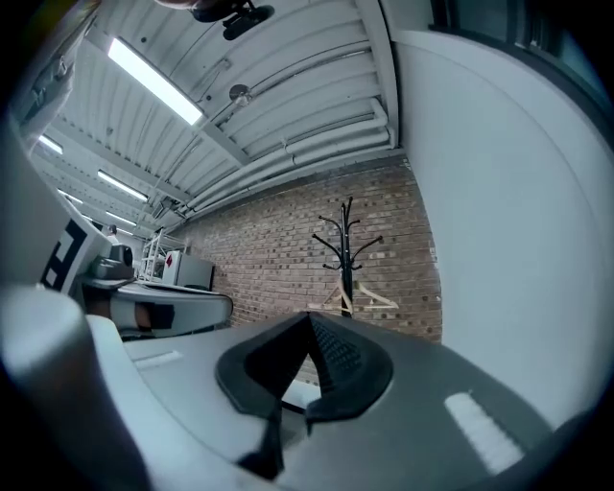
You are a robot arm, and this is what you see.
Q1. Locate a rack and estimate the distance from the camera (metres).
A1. 345,253, 0.75 metres

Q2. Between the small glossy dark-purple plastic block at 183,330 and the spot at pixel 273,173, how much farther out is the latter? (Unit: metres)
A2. The camera can't see the small glossy dark-purple plastic block from here.

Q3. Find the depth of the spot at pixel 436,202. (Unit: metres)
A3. approx. 0.78 metres

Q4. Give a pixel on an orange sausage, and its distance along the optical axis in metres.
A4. I don't see an orange sausage.

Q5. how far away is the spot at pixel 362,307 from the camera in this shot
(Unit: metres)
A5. approx. 1.00 metres

